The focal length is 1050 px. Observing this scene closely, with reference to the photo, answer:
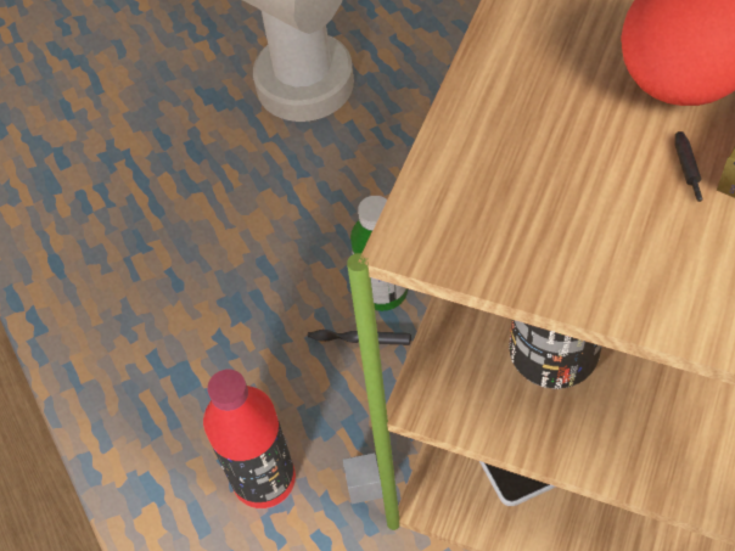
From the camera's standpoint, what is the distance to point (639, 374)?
0.76 meters

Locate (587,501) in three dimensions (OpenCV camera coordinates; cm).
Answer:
(19.5, 20.1, 92.6)

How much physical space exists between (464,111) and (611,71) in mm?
95

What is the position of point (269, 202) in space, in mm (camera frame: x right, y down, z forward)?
(-107, -79, 1145)

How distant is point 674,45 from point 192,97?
30.09 inches

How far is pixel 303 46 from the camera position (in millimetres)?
1136

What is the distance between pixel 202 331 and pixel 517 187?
53.7cm

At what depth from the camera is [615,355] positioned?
77.0 cm

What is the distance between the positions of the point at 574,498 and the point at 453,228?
0.43 metres

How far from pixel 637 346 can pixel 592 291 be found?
39 millimetres

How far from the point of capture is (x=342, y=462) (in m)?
0.97

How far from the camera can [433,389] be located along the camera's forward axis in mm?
765

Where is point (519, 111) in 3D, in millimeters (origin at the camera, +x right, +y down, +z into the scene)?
(91, -98, 631)

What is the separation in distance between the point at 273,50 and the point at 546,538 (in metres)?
0.60

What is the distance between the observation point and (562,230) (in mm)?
582

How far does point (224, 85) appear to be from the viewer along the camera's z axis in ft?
4.08

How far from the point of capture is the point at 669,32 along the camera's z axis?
57.3 cm

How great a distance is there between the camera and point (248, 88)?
1238 mm
